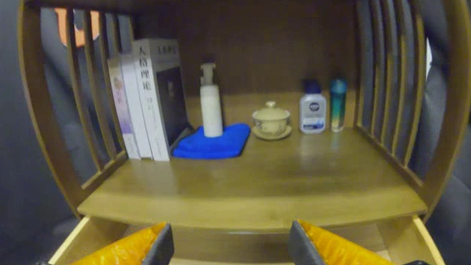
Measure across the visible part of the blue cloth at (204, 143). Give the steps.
Physical size: about 14.8 cm
Endpoints: (175, 146), (247, 139)
Apparent size = sqrt((247 - 175)^2 + (146 - 139)^2) = 72 px
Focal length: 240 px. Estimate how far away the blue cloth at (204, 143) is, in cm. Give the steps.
Distance = focal length * physical size / apparent size = 240 * 14.8 / 72 = 49.3 cm
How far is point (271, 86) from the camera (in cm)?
53.1
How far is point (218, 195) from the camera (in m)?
0.336
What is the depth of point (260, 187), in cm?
34.7
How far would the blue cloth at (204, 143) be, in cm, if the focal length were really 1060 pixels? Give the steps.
Distance = focal length * physical size / apparent size = 1060 * 14.8 / 72 = 217.9 cm
